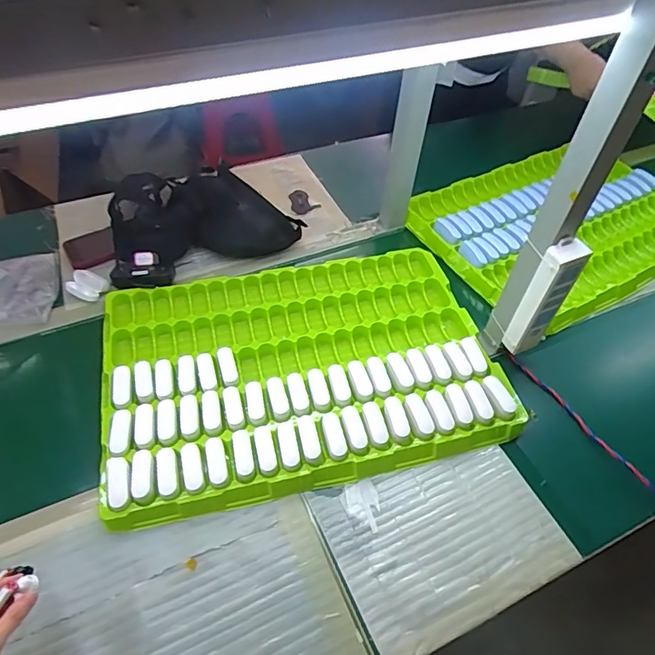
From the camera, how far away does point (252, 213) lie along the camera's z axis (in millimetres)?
909

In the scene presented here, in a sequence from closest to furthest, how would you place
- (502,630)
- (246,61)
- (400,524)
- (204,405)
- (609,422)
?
1. (246,61)
2. (400,524)
3. (204,405)
4. (502,630)
5. (609,422)

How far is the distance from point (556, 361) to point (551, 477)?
3.081 feet

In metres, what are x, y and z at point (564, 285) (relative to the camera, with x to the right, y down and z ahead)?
(0.317, -0.056, 0.657)

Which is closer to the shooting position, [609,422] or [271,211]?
[271,211]

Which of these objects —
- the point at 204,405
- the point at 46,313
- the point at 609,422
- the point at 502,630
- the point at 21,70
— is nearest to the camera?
the point at 21,70

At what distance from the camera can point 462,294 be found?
100.7 cm

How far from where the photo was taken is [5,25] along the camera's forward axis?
0.27 meters

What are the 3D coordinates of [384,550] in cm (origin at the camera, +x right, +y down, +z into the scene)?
(7.0, 27.4, 60.5)

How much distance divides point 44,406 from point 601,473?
842mm

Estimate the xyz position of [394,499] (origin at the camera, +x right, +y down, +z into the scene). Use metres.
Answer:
(0.088, 0.226, 0.644)

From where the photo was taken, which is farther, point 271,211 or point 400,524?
point 271,211

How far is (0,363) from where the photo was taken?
790 mm

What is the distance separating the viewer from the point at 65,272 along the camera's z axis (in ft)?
2.85

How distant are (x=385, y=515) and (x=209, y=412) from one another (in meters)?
0.28

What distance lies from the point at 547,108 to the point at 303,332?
3.851 feet

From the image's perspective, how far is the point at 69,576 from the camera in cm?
57.8

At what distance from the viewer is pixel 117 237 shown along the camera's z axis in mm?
921

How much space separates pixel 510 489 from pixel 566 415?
6.75 inches

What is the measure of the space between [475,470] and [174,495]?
1.301 feet

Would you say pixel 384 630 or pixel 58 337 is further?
pixel 58 337

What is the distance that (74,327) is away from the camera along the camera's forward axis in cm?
81.5

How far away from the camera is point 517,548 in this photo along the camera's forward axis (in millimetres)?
612
